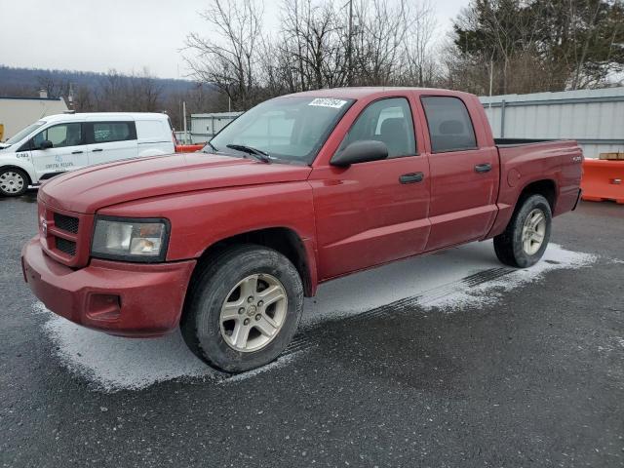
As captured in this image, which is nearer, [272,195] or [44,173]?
[272,195]

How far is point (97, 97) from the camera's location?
53.8 m

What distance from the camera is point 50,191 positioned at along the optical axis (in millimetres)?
3205

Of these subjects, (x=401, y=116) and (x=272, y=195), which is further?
(x=401, y=116)

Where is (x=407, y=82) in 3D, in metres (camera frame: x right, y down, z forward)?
(3.48, -5.55, 18.88)

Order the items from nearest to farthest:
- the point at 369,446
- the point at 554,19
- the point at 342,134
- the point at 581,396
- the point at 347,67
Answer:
the point at 369,446, the point at 581,396, the point at 342,134, the point at 347,67, the point at 554,19

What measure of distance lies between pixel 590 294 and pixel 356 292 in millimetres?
2107

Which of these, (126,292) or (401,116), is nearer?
(126,292)

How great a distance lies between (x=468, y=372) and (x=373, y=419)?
2.67ft

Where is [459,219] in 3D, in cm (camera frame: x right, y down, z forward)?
(128, -12, 447)

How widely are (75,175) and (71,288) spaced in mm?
975

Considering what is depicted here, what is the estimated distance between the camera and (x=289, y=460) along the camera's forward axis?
2400 millimetres

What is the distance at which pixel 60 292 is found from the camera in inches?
109

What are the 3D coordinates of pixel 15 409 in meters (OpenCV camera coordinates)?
(-1.61, 0.96, 2.80)

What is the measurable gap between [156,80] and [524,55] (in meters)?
46.6

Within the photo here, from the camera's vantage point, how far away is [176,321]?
112 inches

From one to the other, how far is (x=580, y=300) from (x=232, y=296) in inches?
123

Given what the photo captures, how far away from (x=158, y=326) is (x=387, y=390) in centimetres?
135

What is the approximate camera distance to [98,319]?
2.71m

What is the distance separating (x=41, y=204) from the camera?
10.9 ft

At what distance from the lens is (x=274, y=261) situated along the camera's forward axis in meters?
3.17

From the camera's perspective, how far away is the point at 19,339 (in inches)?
146

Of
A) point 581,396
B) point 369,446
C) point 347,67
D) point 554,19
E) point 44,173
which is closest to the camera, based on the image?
point 369,446
